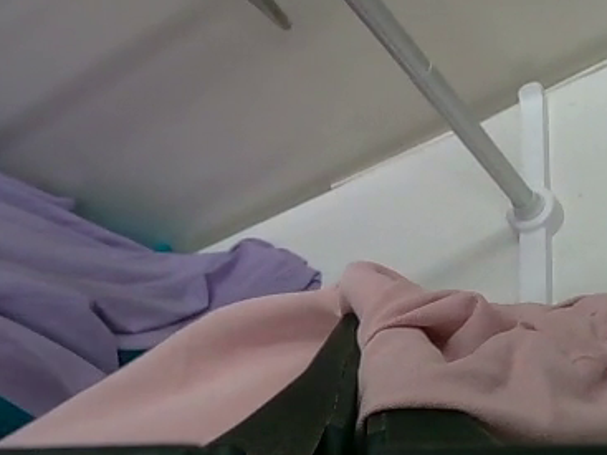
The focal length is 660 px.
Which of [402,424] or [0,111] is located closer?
[402,424]

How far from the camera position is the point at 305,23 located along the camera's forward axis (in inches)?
30.07

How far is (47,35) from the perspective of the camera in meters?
0.801

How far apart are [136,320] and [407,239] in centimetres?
33.3

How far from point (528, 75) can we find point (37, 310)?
24.34 inches

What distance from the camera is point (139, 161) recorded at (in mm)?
955

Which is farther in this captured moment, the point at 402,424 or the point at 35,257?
the point at 35,257

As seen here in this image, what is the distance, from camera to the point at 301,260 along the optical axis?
2.946 feet

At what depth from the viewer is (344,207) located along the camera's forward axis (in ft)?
2.963

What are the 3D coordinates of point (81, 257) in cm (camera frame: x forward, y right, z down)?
(84.9, -26.9, 3.7)

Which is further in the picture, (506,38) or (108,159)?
(108,159)

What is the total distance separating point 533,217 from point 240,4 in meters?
0.401

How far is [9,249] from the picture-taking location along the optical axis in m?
0.776

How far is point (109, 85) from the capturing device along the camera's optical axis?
0.853 metres

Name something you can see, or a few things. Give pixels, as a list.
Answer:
- bunched cloth (559,361)

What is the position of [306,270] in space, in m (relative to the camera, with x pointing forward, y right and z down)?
(0.874, 0.006, 0.057)

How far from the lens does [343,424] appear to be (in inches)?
3.29
